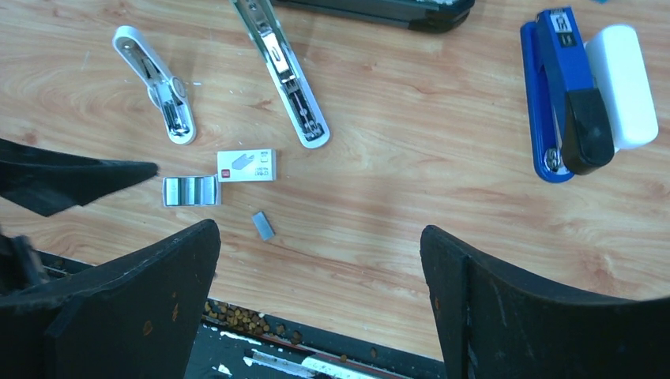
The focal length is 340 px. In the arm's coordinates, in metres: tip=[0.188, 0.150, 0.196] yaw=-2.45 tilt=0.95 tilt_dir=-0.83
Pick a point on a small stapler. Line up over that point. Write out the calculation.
Small stapler: at (592, 114)
Going straight down, the gripper lands at: (342, 218)
Error right in the image ≈ 0.197 m
Error up in the image ≈ 0.080 m
Image right, in the arm's axes = (cos(yaw), sin(yaw)) = (cos(-2.45), sin(-2.45)) = (-0.770, -0.638)
Image up, in the arm's axes = (-sin(yaw), cos(yaw)) = (0.638, -0.770)
Move = error right × image right + error up × image up = 0.197 × (-0.770, -0.638) + 0.080 × (0.638, -0.770) = (-0.101, -0.187) m
Goal = tip + move = (0.188, 0.150) + (-0.101, -0.187) = (0.087, -0.037) m
Length of the move = √((-0.101)² + (-0.187)²) = 0.213 m
Lined up before moving (within 0.02 m)? 0.213 ≥ 0.02, so no
